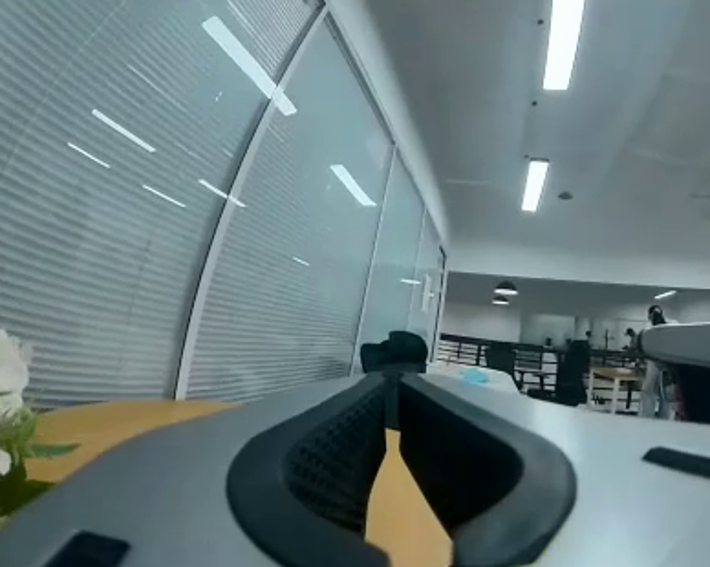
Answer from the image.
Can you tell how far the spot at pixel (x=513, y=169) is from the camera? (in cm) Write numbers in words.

Three hundred thirty-nine centimetres

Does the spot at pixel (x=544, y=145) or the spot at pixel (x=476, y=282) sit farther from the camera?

The spot at pixel (x=476, y=282)

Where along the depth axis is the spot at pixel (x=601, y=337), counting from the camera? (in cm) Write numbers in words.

Four hundred forty-four centimetres

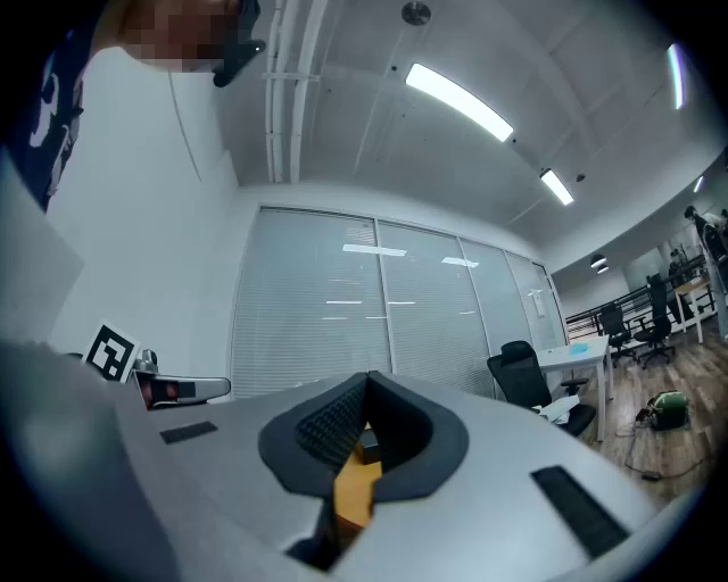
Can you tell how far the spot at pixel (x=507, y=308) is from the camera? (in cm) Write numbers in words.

One hundred eighty-four centimetres

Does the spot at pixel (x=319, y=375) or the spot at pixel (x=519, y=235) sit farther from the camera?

The spot at pixel (x=519, y=235)

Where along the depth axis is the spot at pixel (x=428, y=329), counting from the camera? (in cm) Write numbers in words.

One hundred thirty-six centimetres

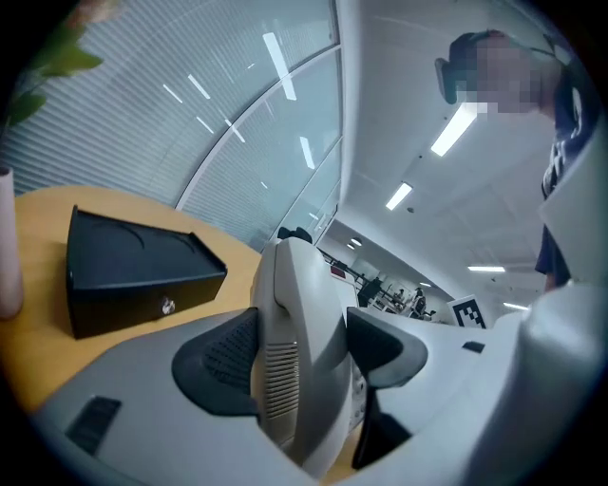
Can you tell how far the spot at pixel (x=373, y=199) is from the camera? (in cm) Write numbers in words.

Four hundred thirty-eight centimetres

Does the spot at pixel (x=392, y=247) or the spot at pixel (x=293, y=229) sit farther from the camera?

The spot at pixel (x=392, y=247)

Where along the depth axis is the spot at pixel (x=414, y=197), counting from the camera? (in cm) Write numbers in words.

Three hundred twenty-six centimetres

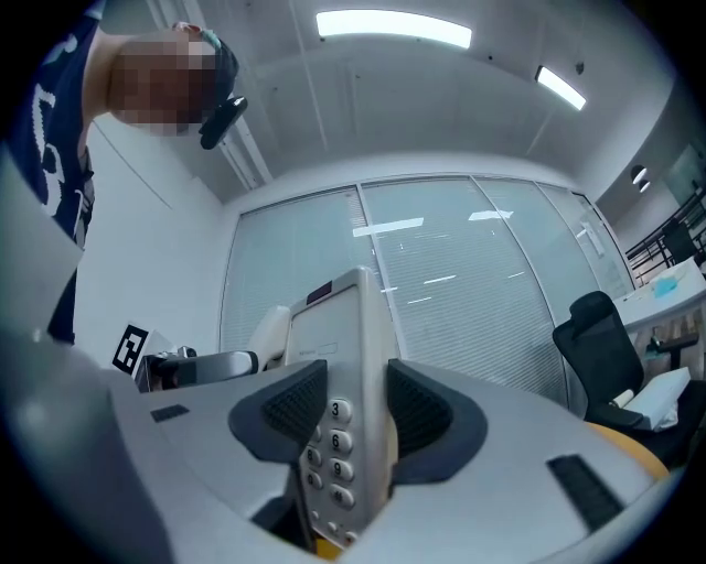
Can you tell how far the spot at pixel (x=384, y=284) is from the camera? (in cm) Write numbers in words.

Ninety-two centimetres

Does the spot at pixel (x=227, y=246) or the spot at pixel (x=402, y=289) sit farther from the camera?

The spot at pixel (x=227, y=246)

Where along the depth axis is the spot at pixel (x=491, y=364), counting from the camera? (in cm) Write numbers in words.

Seventy centimetres

